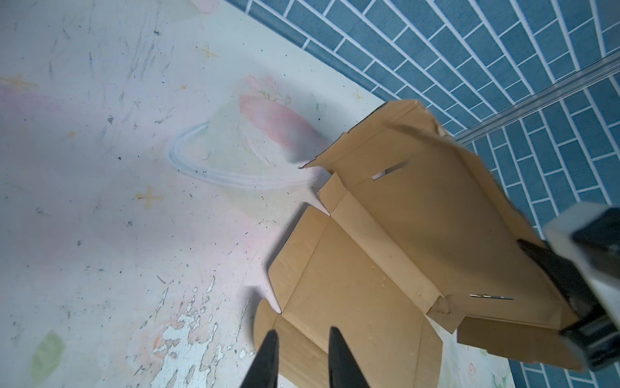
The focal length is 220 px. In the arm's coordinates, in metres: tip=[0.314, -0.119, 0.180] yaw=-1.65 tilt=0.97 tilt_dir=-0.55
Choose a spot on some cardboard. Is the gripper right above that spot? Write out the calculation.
Cardboard: pixel (425, 219)
Going straight down, the gripper lands at: (206, 316)
Gap right in the picture ≈ 0.253 m
Gap up in the picture ≈ 0.114 m
Picture right, in the arm's axes = (cos(yaw), sin(yaw)) = (cos(-1.65), sin(-1.65)) = (-0.079, -0.997)
Picture up, in the arm's axes = (-sin(yaw), cos(yaw)) = (0.997, -0.079)
Move = gap right × picture right + gap up × picture up = 0.253 × (-0.079, -0.997) + 0.114 × (0.997, -0.079) = (0.094, -0.261) m
New position = tip + move = (0.314, -0.119) + (0.094, -0.261) = (0.408, -0.380) m
Length of the move = √(0.094² + (-0.261)²) = 0.277 m
Lined up (within 0.02 m)? 0.277 ≥ 0.02, so no
